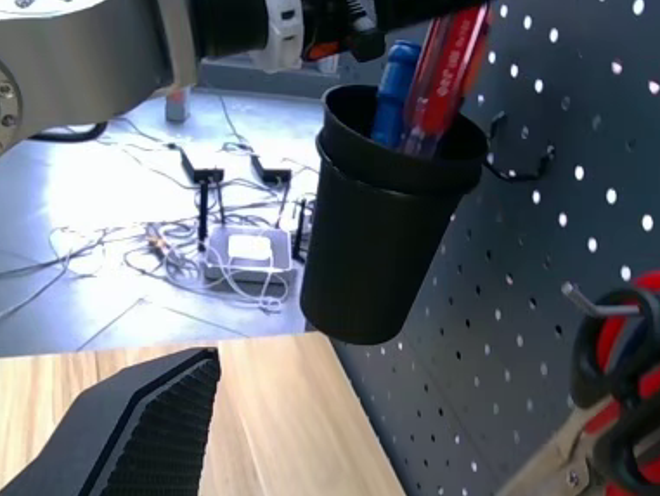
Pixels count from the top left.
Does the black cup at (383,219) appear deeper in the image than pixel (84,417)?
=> yes
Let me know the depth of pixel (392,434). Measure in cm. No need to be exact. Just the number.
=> 49
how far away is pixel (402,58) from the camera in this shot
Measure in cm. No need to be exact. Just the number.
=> 31
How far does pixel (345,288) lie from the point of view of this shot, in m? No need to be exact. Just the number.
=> 0.33
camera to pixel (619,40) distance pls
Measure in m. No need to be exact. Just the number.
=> 0.27
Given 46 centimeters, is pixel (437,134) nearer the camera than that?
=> yes
